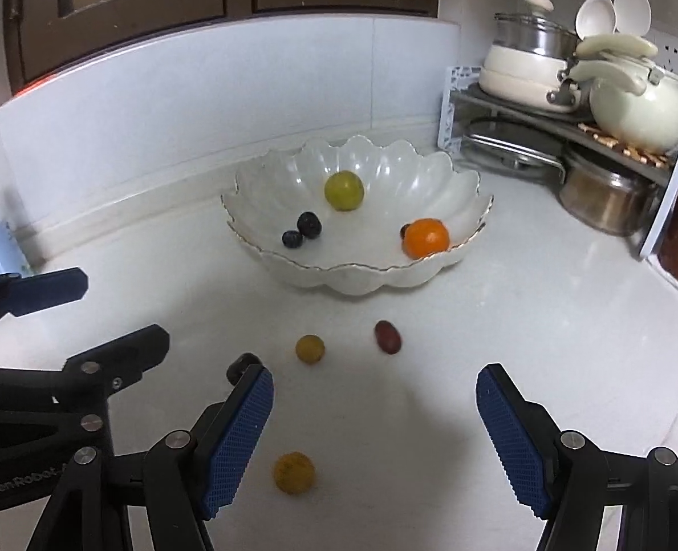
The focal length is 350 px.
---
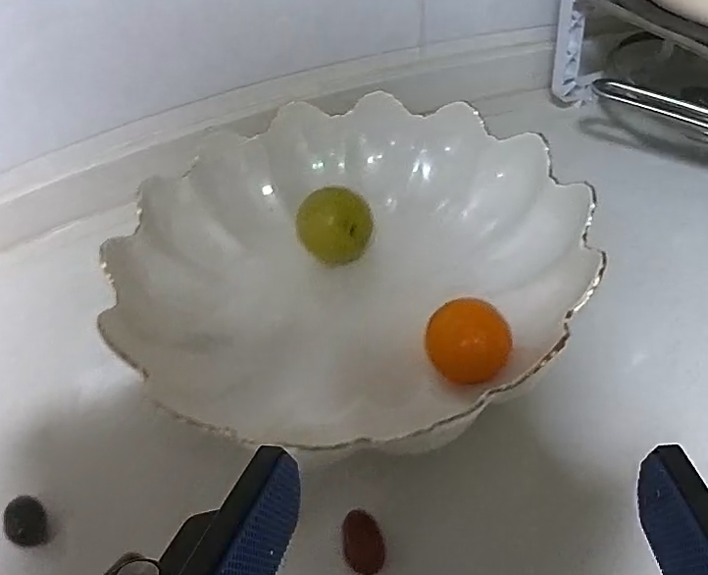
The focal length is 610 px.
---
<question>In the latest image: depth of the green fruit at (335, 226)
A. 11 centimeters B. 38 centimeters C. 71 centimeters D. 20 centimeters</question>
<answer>B.</answer>
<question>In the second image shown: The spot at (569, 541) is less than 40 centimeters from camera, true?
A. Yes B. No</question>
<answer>A.</answer>
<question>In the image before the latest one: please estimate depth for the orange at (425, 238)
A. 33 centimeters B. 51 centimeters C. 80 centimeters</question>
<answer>A.</answer>
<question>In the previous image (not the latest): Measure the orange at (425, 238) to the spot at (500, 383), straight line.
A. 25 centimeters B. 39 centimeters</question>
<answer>A.</answer>
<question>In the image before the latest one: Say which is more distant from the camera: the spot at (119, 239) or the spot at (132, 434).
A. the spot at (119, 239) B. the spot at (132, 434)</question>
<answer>A.</answer>
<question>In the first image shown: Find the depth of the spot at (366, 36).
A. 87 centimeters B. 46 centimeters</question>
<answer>B.</answer>
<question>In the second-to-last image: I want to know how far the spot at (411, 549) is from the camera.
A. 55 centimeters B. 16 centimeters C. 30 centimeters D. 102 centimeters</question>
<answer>B.</answer>
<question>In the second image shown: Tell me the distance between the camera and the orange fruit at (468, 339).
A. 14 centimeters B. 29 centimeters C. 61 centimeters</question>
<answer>B.</answer>
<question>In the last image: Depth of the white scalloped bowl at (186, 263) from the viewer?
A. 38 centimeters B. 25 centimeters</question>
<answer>A.</answer>
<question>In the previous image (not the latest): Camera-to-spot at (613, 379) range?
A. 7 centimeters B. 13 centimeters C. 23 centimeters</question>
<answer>C.</answer>
